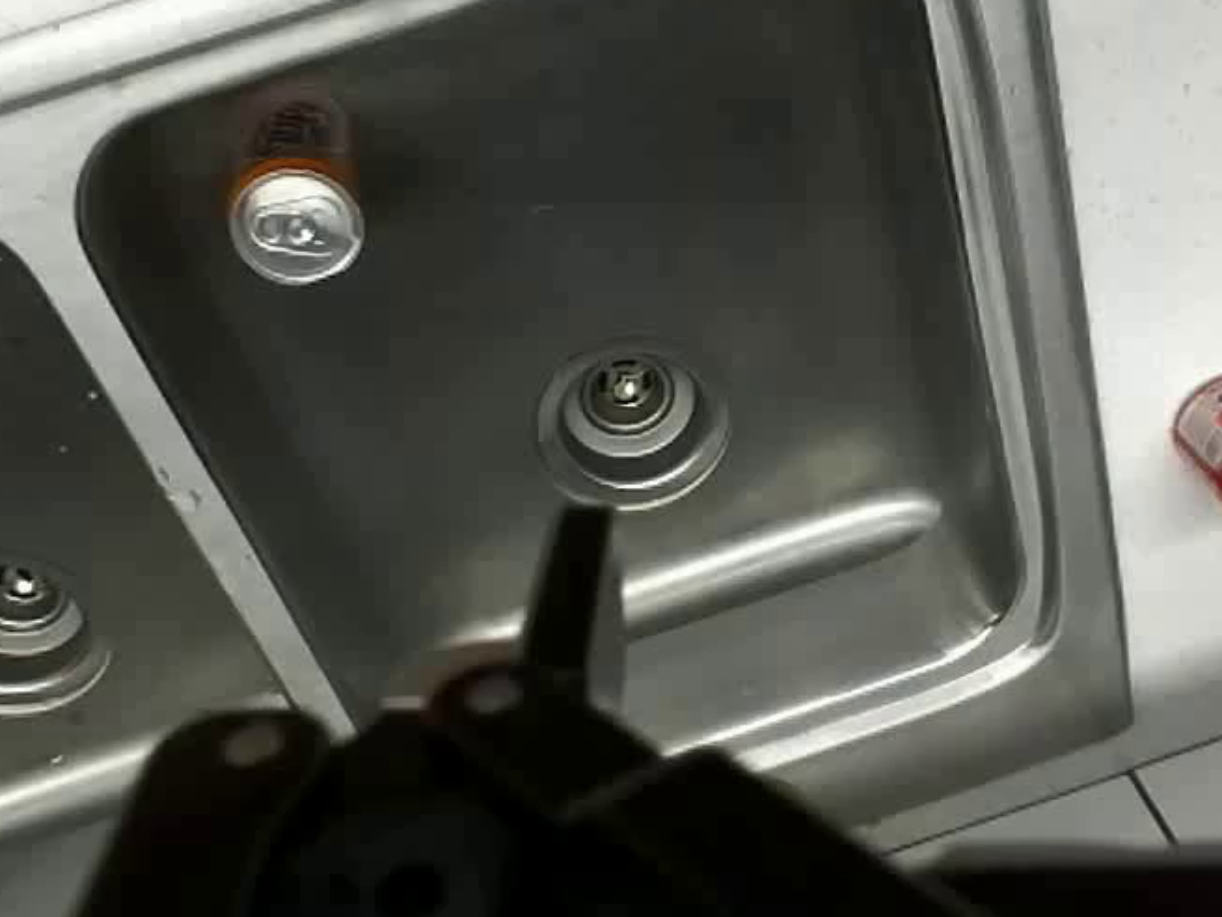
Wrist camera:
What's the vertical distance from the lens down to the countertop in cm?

54

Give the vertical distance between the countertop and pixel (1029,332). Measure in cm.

0

